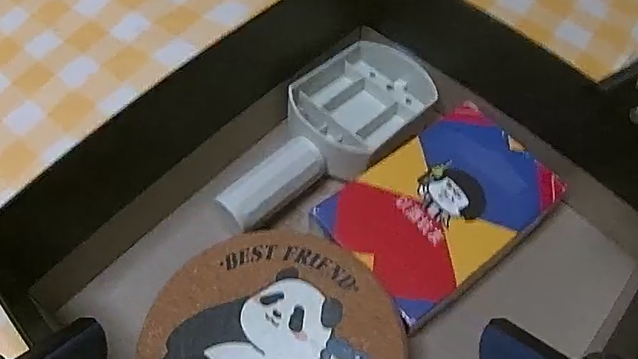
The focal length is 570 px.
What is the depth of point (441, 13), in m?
0.229
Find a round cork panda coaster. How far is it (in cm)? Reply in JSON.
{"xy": [271, 348], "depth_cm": 17.4}
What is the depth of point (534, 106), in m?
0.221
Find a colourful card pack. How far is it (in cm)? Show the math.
Pixel: (428, 217)
Endpoints: (392, 152), (492, 263)
Size in the image = √((492 - 392)² + (263 - 152)²) = 149 px
True size ≈ 5.9 cm
Distance from the camera = focal length · true size / size in the image = 570 · 5.9 / 149 = 22.6 cm
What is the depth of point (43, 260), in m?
0.201
